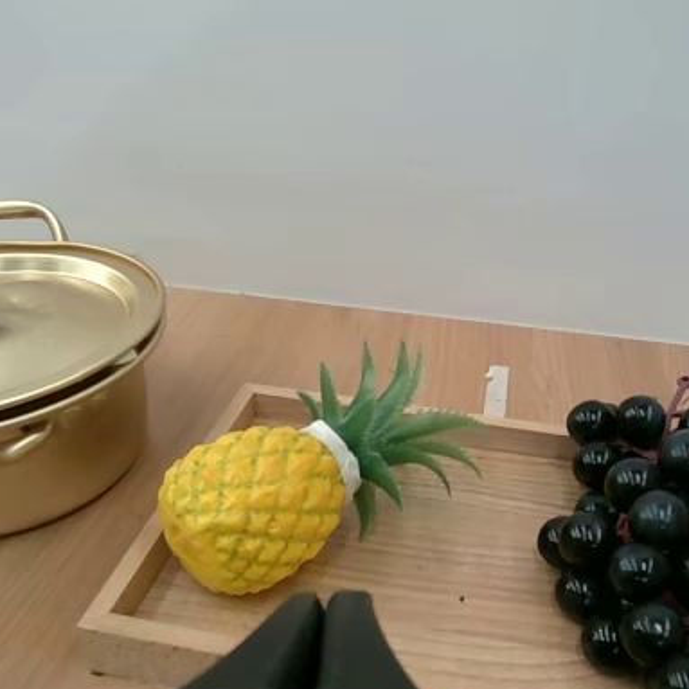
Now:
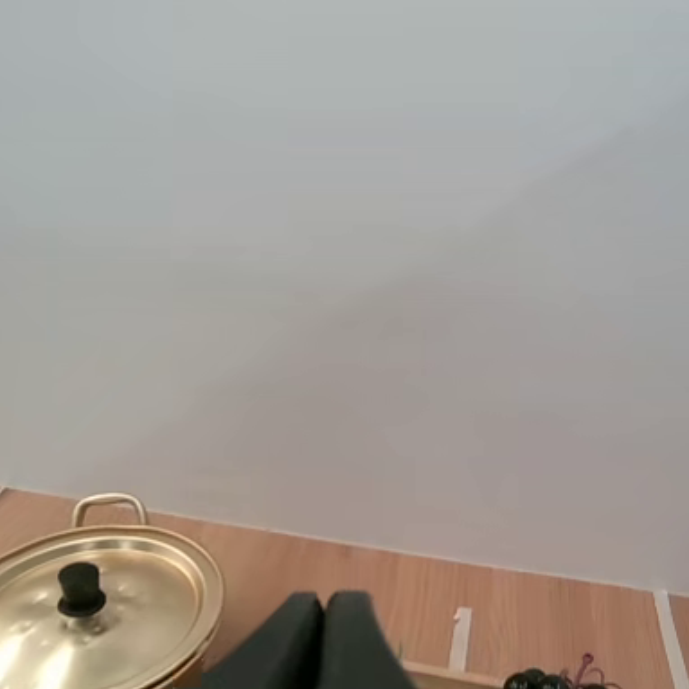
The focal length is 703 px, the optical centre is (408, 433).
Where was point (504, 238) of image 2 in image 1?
out of view
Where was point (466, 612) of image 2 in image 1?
[502, 370]
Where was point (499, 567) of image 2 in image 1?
[539, 327]
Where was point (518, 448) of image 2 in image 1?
[570, 144]
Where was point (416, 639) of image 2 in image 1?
[437, 397]
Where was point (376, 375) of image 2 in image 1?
[374, 37]
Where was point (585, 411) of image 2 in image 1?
[667, 74]
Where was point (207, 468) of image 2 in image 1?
[157, 207]
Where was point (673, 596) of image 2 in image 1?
out of view
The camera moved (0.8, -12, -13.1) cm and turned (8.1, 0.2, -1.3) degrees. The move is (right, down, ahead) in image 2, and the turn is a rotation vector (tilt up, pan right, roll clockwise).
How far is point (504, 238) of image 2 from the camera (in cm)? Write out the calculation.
In image 1: out of view, so can't triangulate
Depth by eye ≈ 48.2 cm
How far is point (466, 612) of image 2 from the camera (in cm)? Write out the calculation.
In image 1: (502, 370)
Lens distortion: small
Corrected for the turn = (502, 370) rotated by (-8.1, -0.2, 1.3) degrees = (500, 472)
Parallax in y = 472 − 612 = -140 px
Pixels from centre = 472 − 433 = 39 px
Depth = (focal length × move down − pixels from centre × move ahead) ÷ parallax = (703 × (-12) − 39 × (-13.1)) ÷ (-140) = (-8436 − (-510.9)) ÷ (-140) = -7925.1 ÷ (-140) = 56.6 cm
